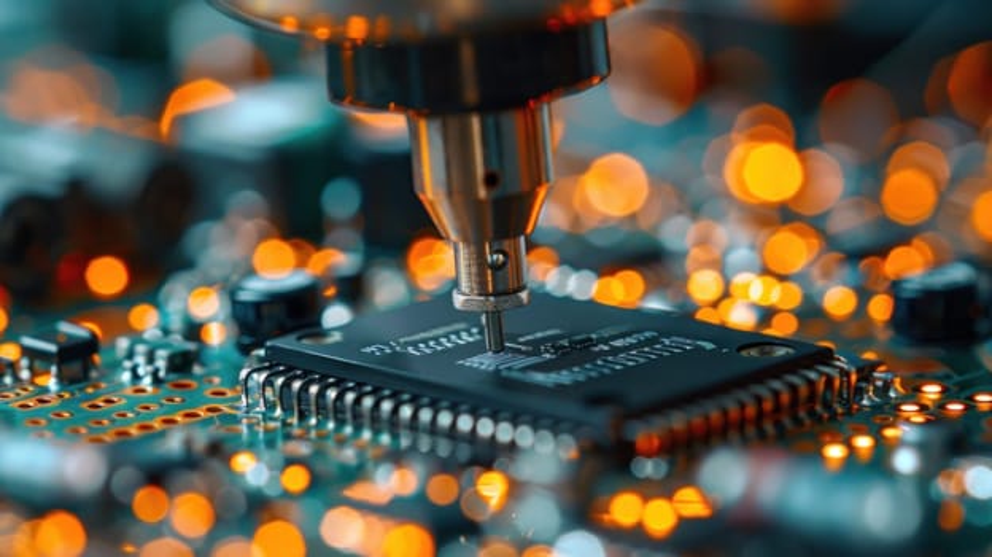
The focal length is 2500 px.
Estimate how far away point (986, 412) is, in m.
0.09
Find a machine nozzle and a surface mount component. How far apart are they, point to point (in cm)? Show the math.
Machine nozzle: at (484, 199), depth ≈ 8.7 cm
Surface mount component: at (552, 377), depth ≈ 8.7 cm
Difference in the image plane ≈ 0.7 cm
Depth difference = 8.7 − 8.7 = 0.0 cm
Total distance = √(difference in the image plane² + depth difference²) = √(0.7² + 0.0²) = 0.7 cm
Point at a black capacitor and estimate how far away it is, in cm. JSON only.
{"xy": [937, 304], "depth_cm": 9.9}
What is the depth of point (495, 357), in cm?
9.0
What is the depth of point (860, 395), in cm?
9.1
